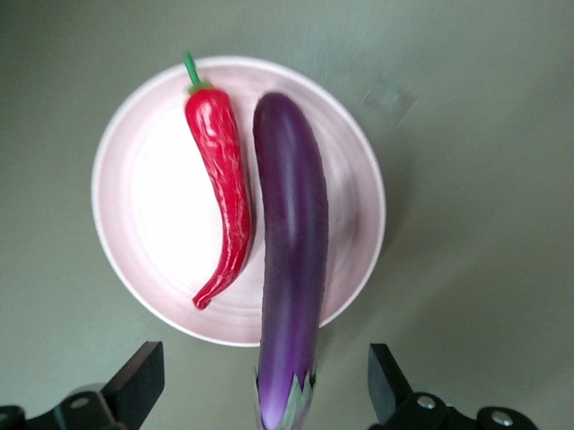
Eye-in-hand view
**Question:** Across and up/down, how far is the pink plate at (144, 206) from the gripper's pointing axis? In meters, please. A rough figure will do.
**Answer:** 0.10 meters to the left and 0.06 meters up

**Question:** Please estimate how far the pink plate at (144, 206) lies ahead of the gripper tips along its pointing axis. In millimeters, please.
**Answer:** 96 millimeters

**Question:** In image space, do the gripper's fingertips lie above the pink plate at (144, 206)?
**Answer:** no

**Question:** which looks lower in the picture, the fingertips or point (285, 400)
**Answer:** point (285, 400)

